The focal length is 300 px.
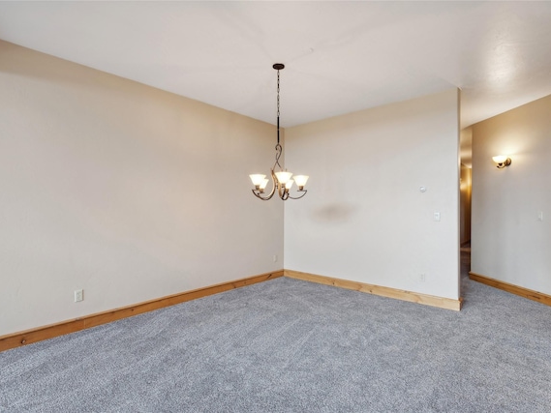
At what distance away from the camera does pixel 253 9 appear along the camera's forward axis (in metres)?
2.17

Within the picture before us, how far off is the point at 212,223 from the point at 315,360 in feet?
8.02

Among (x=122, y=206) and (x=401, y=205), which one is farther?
(x=401, y=205)

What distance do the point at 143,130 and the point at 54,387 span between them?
8.62 ft

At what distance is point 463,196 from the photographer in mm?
9319

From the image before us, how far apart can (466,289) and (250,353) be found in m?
3.70

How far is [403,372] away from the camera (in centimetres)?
225

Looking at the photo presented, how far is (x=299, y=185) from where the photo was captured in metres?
3.18

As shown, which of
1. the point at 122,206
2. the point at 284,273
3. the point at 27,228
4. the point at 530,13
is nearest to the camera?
the point at 530,13

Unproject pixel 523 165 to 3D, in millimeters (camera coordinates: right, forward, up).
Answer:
(3534, 4335, 581)

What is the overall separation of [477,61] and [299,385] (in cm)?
336

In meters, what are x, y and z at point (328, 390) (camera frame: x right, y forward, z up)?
(0.36, 2.03, -1.25)

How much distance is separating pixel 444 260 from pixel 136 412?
358 centimetres

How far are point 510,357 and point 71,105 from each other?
15.1 ft

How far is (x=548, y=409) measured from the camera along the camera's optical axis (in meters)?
1.88

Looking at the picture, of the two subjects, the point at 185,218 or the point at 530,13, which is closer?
the point at 530,13

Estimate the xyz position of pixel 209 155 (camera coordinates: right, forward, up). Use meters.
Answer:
(-0.94, 4.26, 0.73)

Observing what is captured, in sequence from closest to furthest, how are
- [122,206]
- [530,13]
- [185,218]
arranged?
1. [530,13]
2. [122,206]
3. [185,218]

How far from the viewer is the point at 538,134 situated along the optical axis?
13.5ft

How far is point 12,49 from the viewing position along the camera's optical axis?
8.55 feet

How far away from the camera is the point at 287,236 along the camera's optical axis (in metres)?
5.40

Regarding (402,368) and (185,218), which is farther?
(185,218)

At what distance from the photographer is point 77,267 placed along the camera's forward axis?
2.97 m
